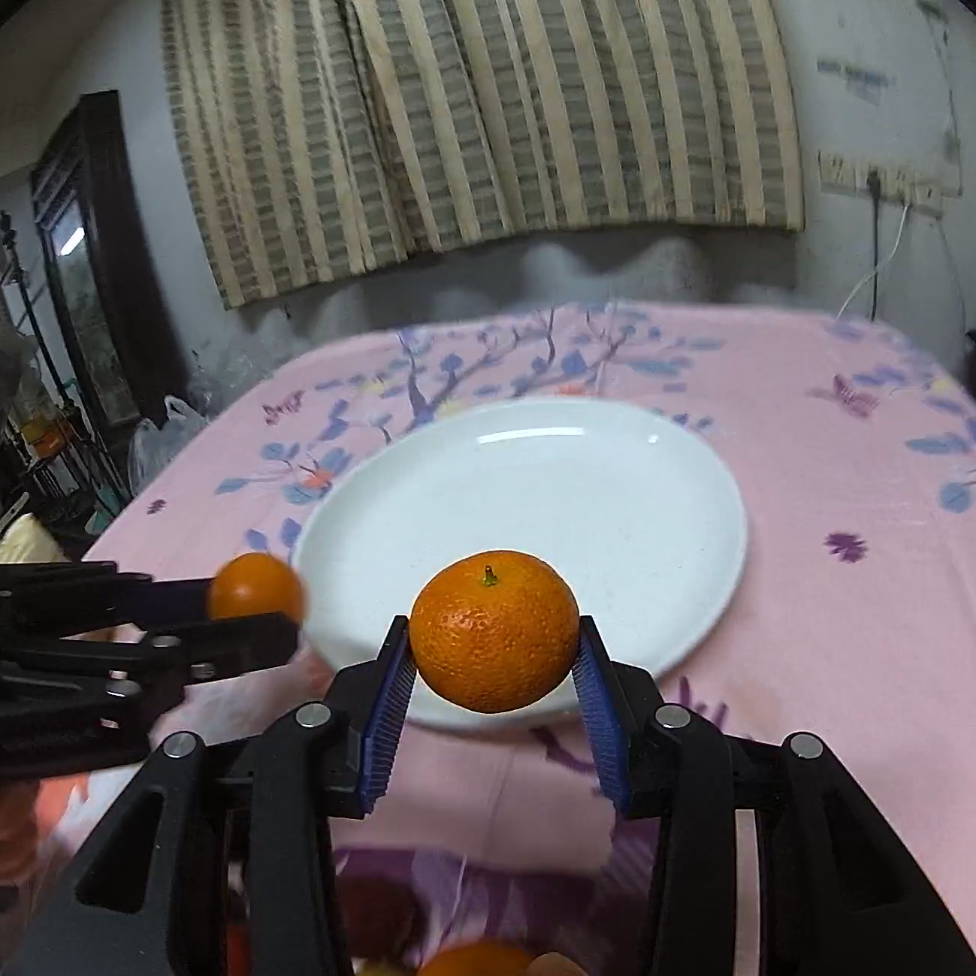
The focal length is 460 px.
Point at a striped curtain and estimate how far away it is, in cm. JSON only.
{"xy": [478, 128], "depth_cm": 64.0}
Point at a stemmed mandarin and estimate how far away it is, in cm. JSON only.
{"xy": [494, 630], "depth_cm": 10.4}
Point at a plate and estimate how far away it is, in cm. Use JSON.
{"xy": [568, 489], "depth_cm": 29.9}
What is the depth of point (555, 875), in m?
0.132
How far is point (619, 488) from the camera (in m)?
0.287
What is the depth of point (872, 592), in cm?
18.2
